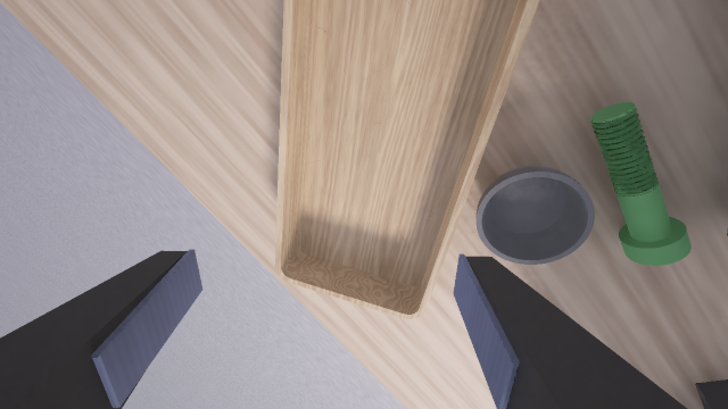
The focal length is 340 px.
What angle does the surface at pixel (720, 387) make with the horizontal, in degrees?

90

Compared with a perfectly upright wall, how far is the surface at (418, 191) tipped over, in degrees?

90

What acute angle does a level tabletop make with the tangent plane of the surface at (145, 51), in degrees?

0

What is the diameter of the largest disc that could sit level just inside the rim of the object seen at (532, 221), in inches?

2

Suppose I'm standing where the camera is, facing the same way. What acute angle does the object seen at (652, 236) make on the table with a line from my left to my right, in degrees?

59

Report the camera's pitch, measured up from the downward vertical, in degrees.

32

